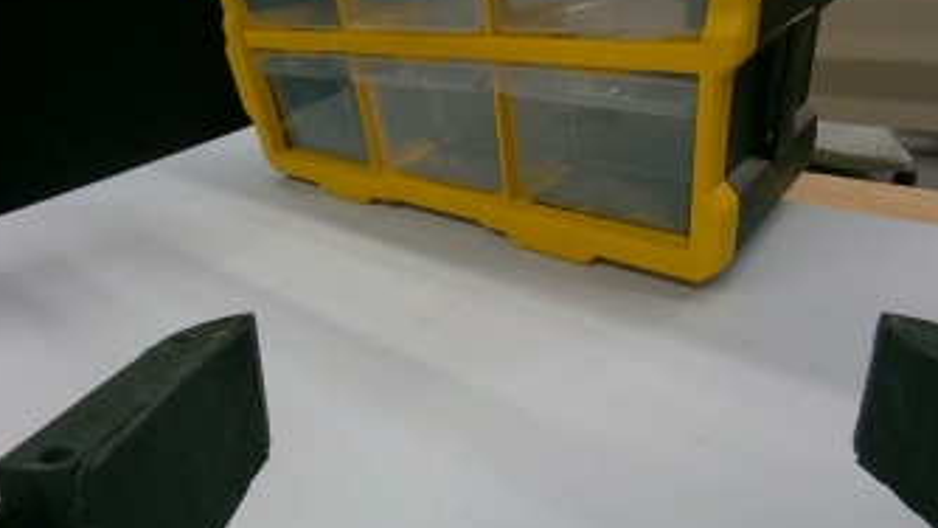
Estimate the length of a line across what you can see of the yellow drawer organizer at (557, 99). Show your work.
Actual size: about 40.9 cm
Edges: (254, 119), (813, 119)
Size in the image = 813 - 254 = 559 px
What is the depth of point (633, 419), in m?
0.242
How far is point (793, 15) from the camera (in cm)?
28.1
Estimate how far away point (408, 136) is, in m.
0.411
